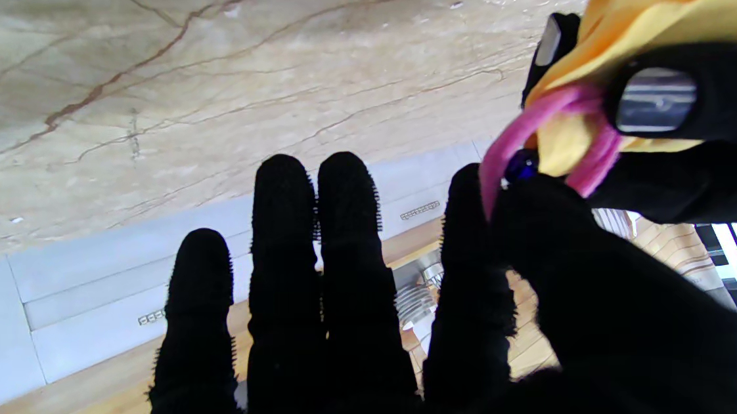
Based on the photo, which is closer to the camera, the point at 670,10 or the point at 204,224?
the point at 670,10

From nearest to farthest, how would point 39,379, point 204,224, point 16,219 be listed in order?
point 16,219 < point 39,379 < point 204,224

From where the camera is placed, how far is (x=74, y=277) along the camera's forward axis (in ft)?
1.10

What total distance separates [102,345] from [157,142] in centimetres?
24.1

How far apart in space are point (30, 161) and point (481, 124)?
19.87 inches

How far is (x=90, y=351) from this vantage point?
1.066ft

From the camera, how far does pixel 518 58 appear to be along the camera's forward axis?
0.33 m

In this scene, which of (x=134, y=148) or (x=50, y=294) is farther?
(x=50, y=294)

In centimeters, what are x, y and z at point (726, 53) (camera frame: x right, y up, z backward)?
(8.2, 3.5, -8.4)

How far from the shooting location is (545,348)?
531 mm

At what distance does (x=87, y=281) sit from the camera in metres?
0.34

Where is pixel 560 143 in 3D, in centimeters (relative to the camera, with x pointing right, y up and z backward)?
(5.1, 1.7, -9.7)

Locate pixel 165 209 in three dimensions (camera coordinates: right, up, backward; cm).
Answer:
(-20.6, -0.3, -35.5)

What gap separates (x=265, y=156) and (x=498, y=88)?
0.26m

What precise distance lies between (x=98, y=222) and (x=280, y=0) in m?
0.28

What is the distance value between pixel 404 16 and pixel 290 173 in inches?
5.43

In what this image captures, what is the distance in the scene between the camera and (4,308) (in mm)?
303

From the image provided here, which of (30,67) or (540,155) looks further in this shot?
(30,67)

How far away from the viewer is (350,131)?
0.34 metres

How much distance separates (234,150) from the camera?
28.0cm

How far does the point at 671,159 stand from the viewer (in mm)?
117

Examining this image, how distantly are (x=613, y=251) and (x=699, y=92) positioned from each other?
0.166ft

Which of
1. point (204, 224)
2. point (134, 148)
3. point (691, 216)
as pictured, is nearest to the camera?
point (691, 216)
